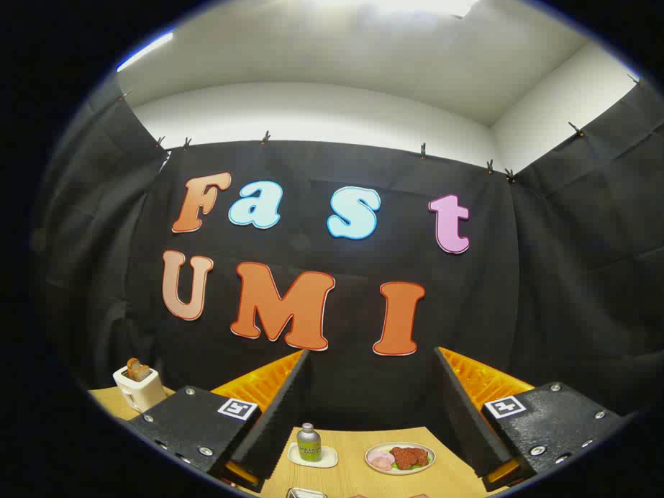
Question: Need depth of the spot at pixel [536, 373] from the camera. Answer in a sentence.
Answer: The distance from the camera to the spot at pixel [536, 373] is 460mm.

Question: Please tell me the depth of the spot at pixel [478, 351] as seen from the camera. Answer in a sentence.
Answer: The depth of the spot at pixel [478, 351] is 668mm.

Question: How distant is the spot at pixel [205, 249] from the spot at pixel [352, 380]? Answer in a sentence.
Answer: The spot at pixel [205, 249] lies at a distance from the spot at pixel [352, 380] of about 770mm.

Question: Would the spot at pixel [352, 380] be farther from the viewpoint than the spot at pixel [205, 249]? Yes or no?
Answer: no

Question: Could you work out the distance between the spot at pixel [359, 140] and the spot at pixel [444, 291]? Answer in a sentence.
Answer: The distance separating the spot at pixel [359, 140] and the spot at pixel [444, 291] is roughly 1258mm.

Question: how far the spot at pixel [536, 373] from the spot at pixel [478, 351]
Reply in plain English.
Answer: Straight-line distance, the spot at pixel [536, 373] to the spot at pixel [478, 351]: 264mm.

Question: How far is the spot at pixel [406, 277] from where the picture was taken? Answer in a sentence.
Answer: The spot at pixel [406, 277] sits 770mm from the camera.

